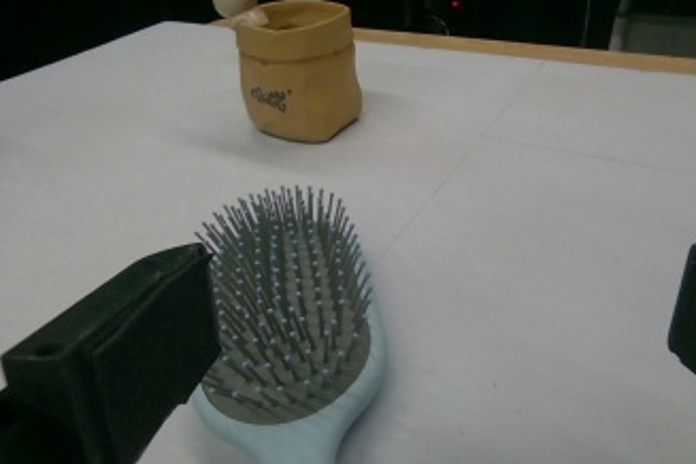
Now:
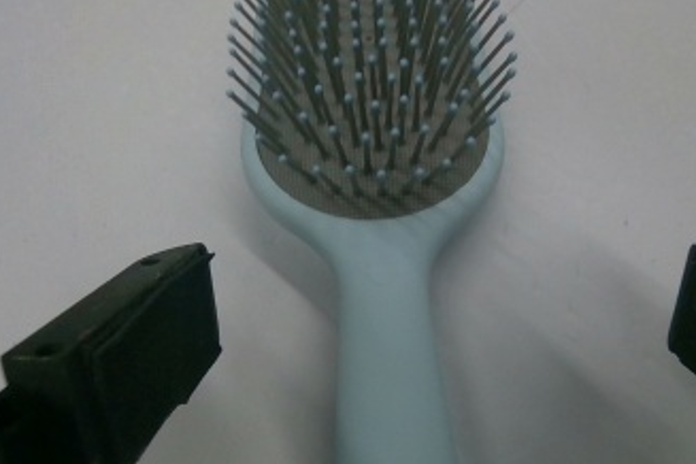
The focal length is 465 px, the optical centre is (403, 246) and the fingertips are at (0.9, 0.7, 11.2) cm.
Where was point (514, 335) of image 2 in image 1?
out of view
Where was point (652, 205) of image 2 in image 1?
[513, 365]
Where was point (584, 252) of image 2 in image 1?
[464, 415]
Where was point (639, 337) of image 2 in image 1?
out of view
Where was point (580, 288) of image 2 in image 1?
[463, 446]
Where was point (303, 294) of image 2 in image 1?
out of view
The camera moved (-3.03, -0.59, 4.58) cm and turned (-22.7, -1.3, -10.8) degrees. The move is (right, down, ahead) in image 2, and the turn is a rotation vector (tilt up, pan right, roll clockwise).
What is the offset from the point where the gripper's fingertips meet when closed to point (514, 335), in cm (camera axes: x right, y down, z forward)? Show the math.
In image 1: out of view, so can't triangulate
Depth by eye: about 11.9 cm
Right of the camera = (x - centre x) * depth / focal length = (514 - 403) * 11.9 / 465 = 2.8 cm
Down from the camera = (y - centre y) * depth / focal length = (335 - 246) * 11.9 / 465 = 2.3 cm
From the fingertips = (right, down, depth) - fingertips = (2.8, 2.3, 11.9) - (0.9, 0.7, 11.2) = (1.9, 1.6, 0.7) cm
Between the fingers? maybe
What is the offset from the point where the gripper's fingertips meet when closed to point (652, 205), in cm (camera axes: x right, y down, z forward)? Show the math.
In image 1: (513, 365)
Lens distortion: small
Without the rotation = (513, 365) rotated by (22.7, 1.3, 10.8) degrees = (514, 198)
Parallax in x = 514 - 652 = -138 px
Pixels from centre = 514 - 403 = 111 px
Depth = (focal length * move right - pixels from centre * move ahead) / parallax = (465 * (-3.03) - 111 * 4.58) / (-138) = (-1408.95 - 508.38) / (-138) = -1917.33 / (-138) = 13.9 cm
Right of the camera = (x - centre x) * depth / focal length = (652 - 403) * 13.9 / 465 = 7.4 cm
Down from the camera = (y - centre y) * depth / focal length = (205 - 246) * 13.9 / 465 = -1.2 cm
From the fingertips = (right, down, depth) - fingertips = (7.4, -1.2, 13.9) - (0.9, 0.7, 11.2) = (6.5, -1.9, 2.7) cm
Between the fingers? no
